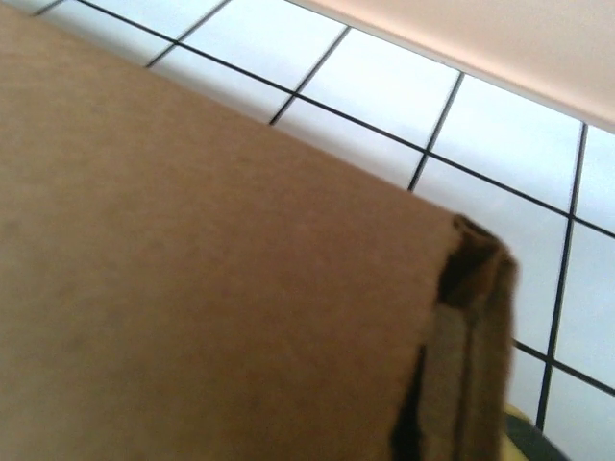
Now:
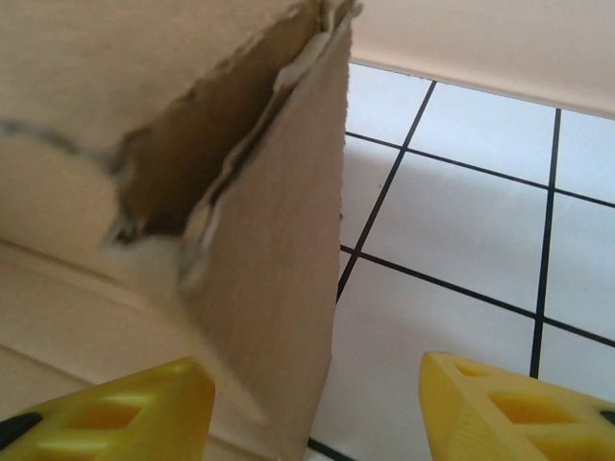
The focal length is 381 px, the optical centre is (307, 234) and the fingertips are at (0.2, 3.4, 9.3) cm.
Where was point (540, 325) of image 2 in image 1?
[549, 368]
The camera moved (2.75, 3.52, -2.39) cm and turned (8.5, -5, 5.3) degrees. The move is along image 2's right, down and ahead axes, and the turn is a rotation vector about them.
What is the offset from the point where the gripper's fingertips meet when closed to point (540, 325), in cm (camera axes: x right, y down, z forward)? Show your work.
In image 1: (549, 368)
Lens distortion: small
Without the rotation = (549, 368) rotated by (-8.5, 5, -5.3) degrees = (633, 419)
Shift in y = 419 - 325 = 94 px
Pixels from centre = 419 - 234 = 185 px
Depth = (focal length * move down - pixels from centre * move ahead) / shift = (381 * 3.52 - 185 * (-2.39)) / 94 = (1341.12 - (-442.15)) / 94 = 1783.27 / 94 = 19.0 cm
Right of the camera ≈ 11.8 cm
Down from the camera ≈ 4.6 cm
From the fingertips = (right, down, depth) - fingertips = (11.8, 4.6, 19.0) - (0.2, 3.4, 9.3) = (11.6, 1.2, 9.7) cm
Between the fingers? no
